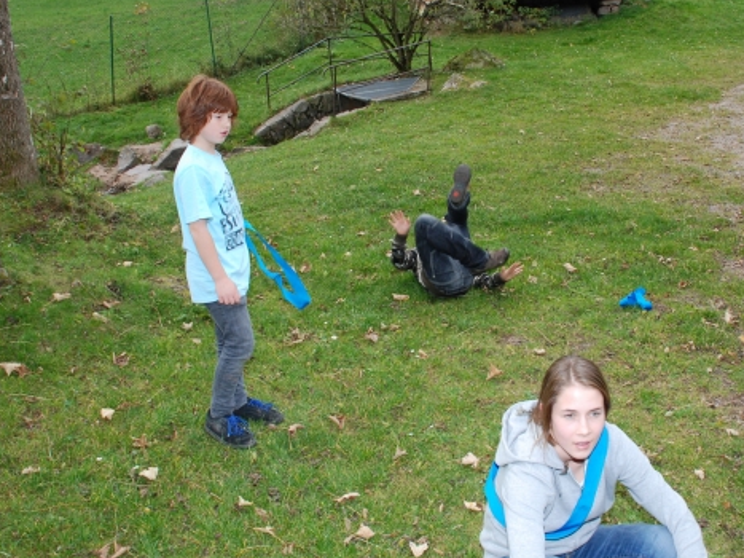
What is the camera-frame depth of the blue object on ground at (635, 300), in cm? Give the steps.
Edges: (618, 303), (652, 303)
Actual span parallel to the image plane ≈ 27.8 cm
Apparent span = 652 - 618 = 34 px
Focal length ≈ 830 px
Distance = focal length · actual span / apparent span = 830 · 27.8 / 34 = 678.6 cm
